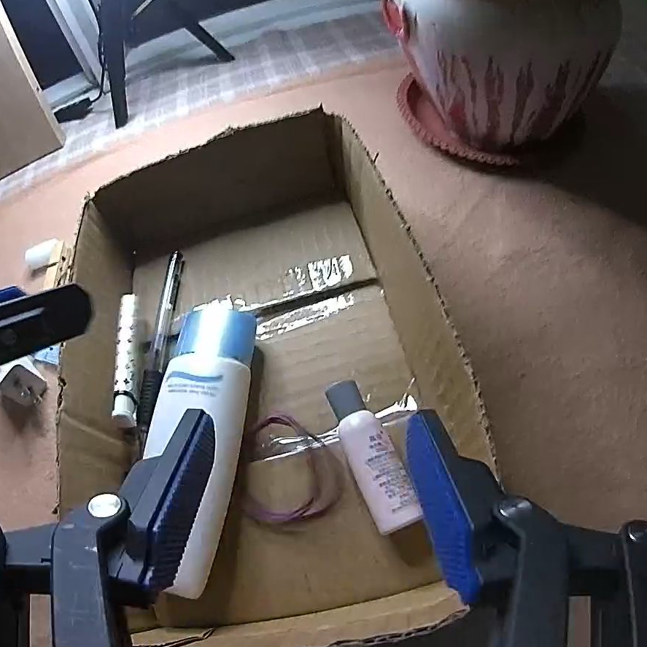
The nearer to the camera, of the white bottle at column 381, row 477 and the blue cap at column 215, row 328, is the white bottle.
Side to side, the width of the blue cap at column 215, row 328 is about 4.0 centimeters.
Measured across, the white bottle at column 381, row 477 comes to 2.0 centimeters.
